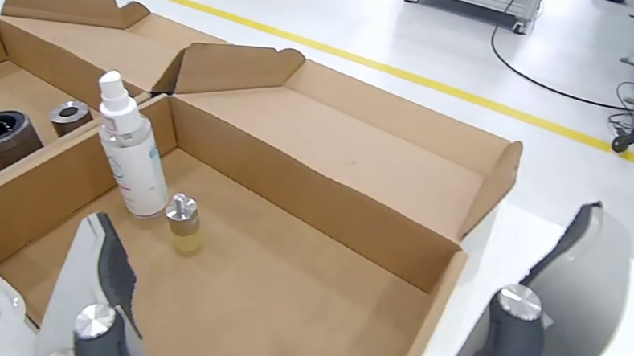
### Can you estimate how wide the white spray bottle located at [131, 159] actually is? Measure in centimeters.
4.1 centimeters

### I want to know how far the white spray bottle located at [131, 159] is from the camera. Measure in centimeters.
31.4 centimeters

